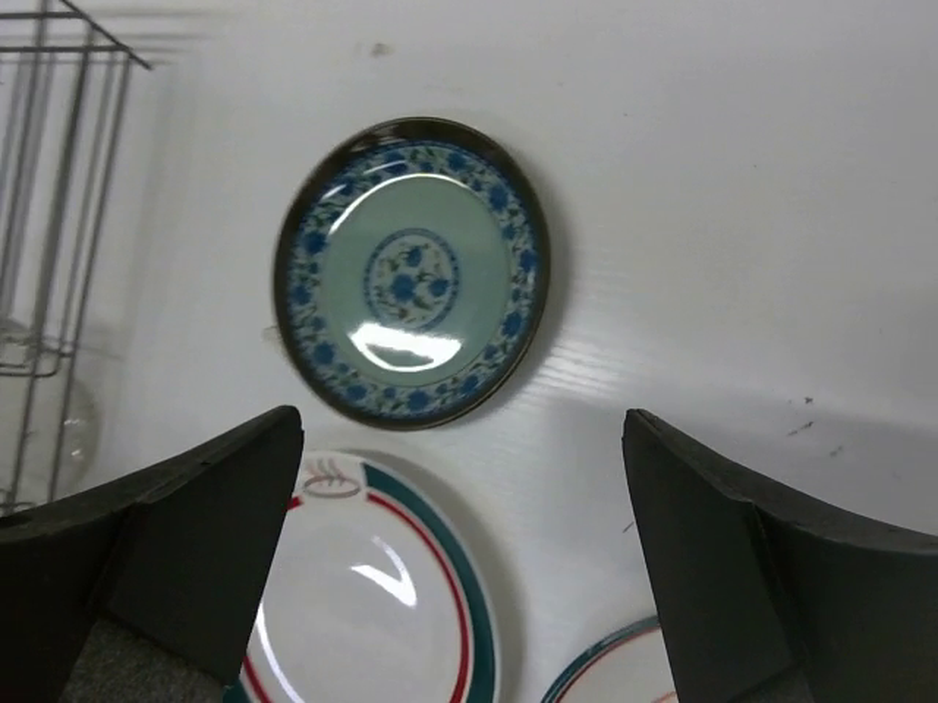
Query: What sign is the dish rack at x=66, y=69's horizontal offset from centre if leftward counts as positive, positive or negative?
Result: positive
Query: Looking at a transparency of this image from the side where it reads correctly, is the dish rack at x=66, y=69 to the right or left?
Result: left
